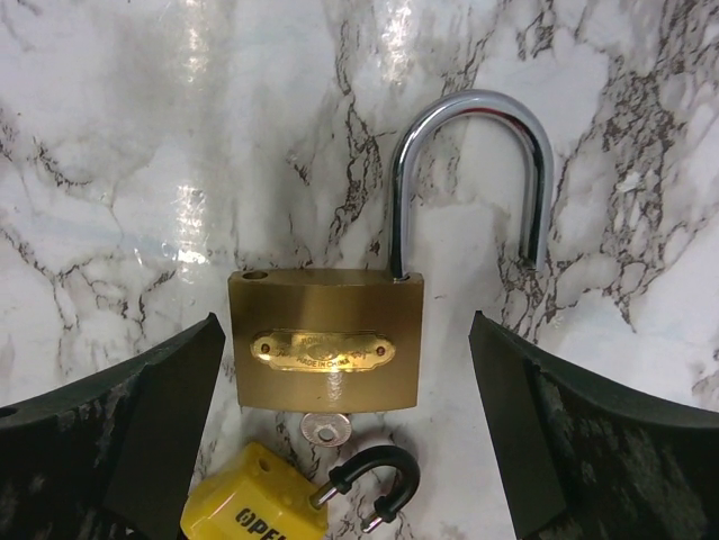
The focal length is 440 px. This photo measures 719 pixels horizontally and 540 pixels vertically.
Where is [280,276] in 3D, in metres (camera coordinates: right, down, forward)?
(-0.027, 0.002, 0.152)

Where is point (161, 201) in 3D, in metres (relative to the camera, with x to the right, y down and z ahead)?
(-0.069, -0.024, 0.153)

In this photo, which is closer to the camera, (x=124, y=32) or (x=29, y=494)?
(x=29, y=494)

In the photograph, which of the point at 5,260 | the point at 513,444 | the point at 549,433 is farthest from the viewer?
the point at 5,260

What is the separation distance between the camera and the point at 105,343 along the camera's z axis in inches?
6.68

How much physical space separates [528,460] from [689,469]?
0.172 feet

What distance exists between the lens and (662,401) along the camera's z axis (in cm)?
7.8

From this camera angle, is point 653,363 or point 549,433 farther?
point 653,363

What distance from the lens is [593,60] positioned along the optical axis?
0.139 meters

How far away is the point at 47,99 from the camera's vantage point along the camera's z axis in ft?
0.466

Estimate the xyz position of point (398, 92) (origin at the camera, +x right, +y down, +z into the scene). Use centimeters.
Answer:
(1.3, -5.7, 14.2)

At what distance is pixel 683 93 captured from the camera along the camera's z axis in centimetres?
14.2

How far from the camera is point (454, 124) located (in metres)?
0.145

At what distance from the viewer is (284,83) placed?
14.1 centimetres

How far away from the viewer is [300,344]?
151 millimetres

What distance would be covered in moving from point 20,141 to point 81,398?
0.361 feet

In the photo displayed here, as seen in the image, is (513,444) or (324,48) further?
(324,48)

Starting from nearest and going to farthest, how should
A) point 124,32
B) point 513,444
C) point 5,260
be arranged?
point 513,444
point 124,32
point 5,260

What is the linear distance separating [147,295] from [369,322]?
0.084 metres

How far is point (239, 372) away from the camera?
158 millimetres

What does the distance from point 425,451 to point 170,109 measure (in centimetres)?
16.3

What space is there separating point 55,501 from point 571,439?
88 mm

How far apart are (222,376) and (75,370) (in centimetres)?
5.8
